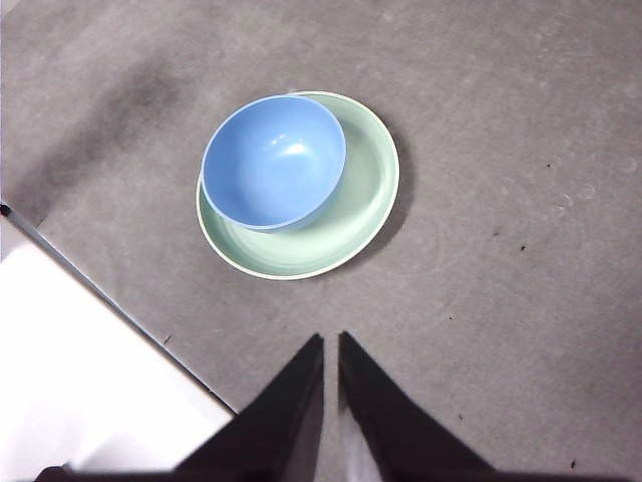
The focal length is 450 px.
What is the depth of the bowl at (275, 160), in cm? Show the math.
Real size: about 13.3 cm
Edges: (203, 163), (344, 163)
Size in pixels = 344 - 203 = 141 px
Depth = focal length * real size / size in pixels = 450 * 13.3 / 141 = 42.4 cm
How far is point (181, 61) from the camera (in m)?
0.561
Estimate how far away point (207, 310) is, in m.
0.433
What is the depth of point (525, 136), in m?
0.425
